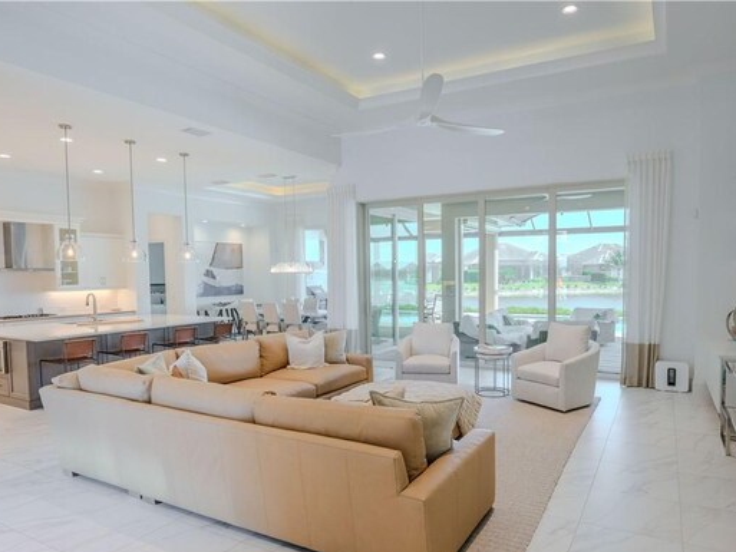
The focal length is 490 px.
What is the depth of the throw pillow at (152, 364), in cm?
396.5
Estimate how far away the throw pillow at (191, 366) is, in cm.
427.0
